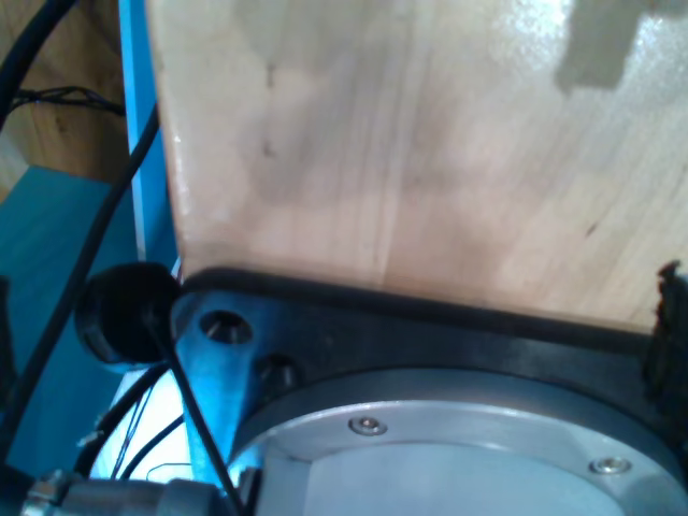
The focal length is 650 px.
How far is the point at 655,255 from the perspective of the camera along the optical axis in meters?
0.122

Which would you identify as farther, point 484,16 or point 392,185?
point 392,185

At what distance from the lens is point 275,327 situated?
144 millimetres

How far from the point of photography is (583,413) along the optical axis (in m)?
0.135

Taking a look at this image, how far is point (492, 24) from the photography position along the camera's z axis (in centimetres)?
9.6

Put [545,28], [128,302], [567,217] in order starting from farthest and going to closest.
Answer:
1. [128,302]
2. [567,217]
3. [545,28]

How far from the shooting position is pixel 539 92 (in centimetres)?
10.2

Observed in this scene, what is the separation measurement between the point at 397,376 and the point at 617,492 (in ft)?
0.201

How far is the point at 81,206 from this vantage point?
1.152 meters

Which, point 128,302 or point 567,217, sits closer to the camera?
point 567,217

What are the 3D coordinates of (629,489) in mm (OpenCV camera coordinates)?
(66, 52, 151)

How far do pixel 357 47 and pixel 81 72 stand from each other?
1008mm

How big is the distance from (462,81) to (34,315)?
1.063 metres

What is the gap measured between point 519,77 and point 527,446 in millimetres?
80

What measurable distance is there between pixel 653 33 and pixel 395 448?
3.71 inches

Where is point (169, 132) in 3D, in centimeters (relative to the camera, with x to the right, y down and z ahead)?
(-3.1, -2.3, 11.7)

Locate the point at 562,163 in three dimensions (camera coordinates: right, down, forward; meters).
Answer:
(0.037, -0.017, 0.111)

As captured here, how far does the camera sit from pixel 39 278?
42.02 inches

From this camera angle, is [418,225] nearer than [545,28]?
No

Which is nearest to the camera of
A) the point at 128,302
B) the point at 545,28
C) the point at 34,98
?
the point at 545,28

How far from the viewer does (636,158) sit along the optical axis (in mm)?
108

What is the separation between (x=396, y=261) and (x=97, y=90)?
3.277 ft

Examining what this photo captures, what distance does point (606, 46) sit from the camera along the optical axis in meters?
0.096
